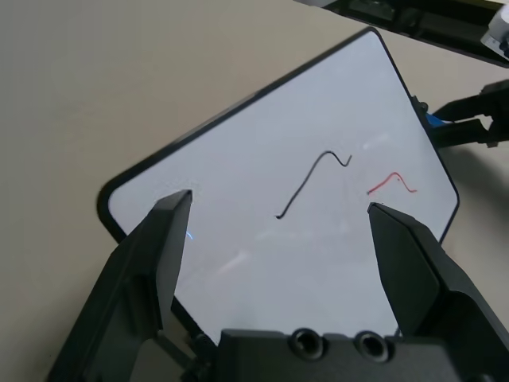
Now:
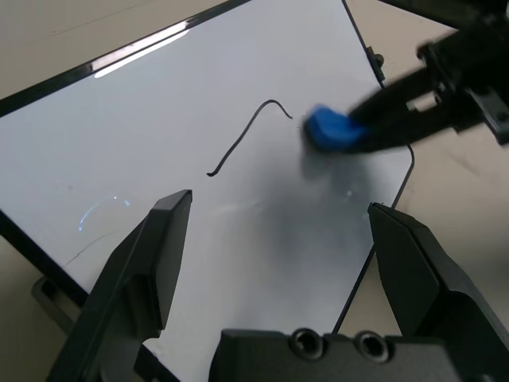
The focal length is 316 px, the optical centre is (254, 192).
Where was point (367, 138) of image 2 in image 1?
moved
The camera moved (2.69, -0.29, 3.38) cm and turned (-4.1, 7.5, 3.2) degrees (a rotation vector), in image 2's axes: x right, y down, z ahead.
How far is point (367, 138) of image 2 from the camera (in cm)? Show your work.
Match in image 1: it moved, so can't triangulate
Estimated depth ≈ 22.9 cm
